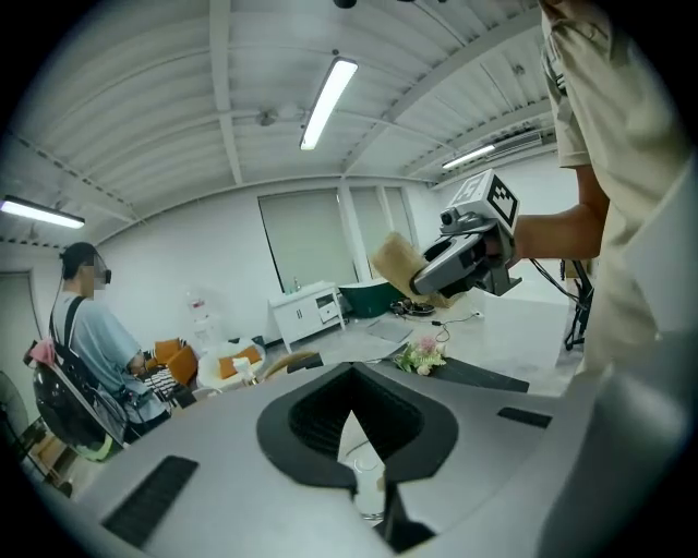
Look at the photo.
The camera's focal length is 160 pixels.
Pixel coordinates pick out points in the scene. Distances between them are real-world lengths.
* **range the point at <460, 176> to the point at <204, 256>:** 606 cm
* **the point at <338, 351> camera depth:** 211 cm
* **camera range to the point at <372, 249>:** 358 cm
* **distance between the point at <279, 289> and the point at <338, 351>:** 146 cm
